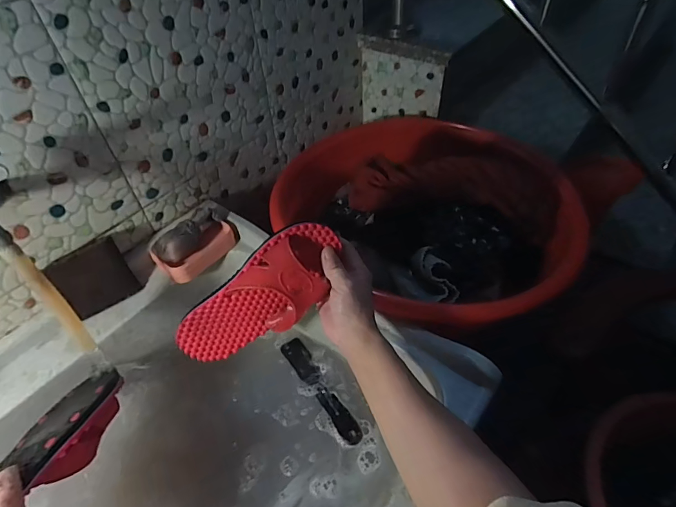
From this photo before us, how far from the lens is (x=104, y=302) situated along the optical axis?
2.048ft

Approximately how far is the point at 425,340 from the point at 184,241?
15.50 inches

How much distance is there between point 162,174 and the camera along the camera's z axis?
0.658 m

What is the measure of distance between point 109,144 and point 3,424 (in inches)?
15.34

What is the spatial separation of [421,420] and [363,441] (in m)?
0.211

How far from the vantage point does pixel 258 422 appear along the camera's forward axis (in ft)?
2.023

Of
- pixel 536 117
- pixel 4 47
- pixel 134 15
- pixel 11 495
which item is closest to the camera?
pixel 11 495

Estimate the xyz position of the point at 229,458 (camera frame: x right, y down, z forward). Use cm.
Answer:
(-15.4, 29.4, 58.2)

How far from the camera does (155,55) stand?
1.855 ft

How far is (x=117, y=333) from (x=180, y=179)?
26.5 cm

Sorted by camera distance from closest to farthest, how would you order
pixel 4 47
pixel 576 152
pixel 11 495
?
pixel 11 495 → pixel 4 47 → pixel 576 152

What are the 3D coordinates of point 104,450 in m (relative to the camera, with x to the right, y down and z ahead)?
(-0.353, 0.298, 0.615)

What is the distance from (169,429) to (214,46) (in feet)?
1.930

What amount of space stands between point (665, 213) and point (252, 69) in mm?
789

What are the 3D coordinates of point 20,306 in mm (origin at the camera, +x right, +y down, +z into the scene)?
(-442, 74, 568)

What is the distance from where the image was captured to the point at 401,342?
558mm

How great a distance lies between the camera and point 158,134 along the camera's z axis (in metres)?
0.621

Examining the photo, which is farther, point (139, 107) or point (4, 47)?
point (139, 107)

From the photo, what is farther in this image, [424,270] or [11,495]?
[424,270]

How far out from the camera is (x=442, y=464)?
390 mm

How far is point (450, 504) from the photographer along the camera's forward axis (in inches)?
14.96

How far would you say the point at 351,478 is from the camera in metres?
0.562

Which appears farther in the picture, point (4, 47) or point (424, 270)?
point (424, 270)
